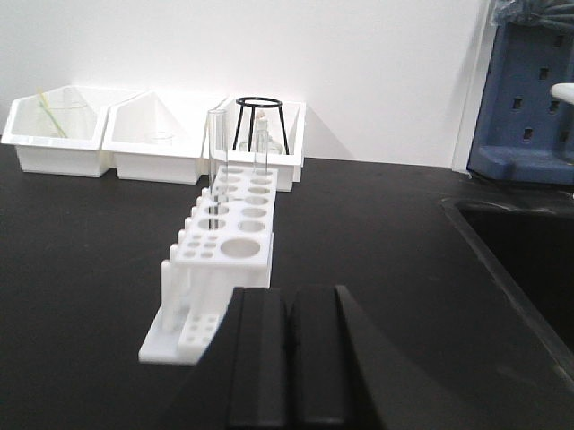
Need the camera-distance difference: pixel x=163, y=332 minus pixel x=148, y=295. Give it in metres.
-0.063 m.
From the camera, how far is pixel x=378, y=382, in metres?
0.074 m.
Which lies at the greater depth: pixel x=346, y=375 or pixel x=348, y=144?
Pixel x=348, y=144.
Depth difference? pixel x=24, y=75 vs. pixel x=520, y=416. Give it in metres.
0.554 m.
